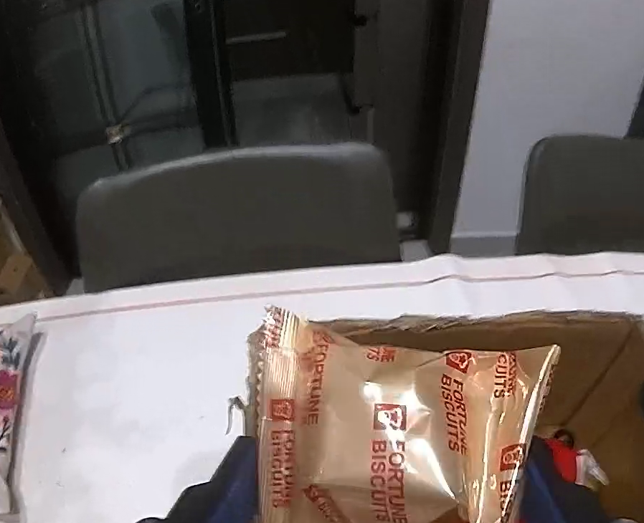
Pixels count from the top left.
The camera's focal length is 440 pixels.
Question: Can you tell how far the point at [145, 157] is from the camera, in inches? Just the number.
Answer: 54.0

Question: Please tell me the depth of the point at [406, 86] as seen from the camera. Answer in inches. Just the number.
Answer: 54.7

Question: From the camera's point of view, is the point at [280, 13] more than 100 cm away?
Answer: yep

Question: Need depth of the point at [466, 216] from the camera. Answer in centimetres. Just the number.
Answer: 146.0

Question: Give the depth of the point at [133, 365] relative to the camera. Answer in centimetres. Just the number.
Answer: 39.8

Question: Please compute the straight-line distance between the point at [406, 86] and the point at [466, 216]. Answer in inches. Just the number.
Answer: 19.5

